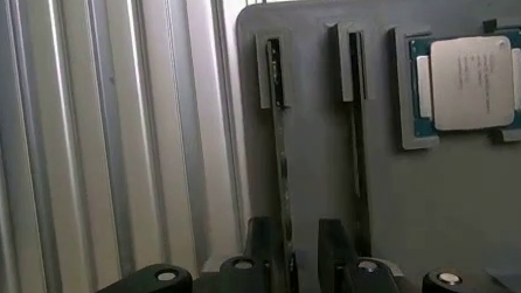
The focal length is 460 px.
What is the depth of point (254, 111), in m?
0.232
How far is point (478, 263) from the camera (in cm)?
22.9
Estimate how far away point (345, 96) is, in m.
0.204
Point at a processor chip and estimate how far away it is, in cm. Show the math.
Position in the image: (471, 67)
Edges: (469, 38), (475, 129)
Apparent size = √((475 − 469)² + (129 − 38)²) = 91 px
True size ≈ 4.2 cm
Distance from the camera = focal length × true size / apparent size = 460 × 4.2 / 91 = 21.2 cm
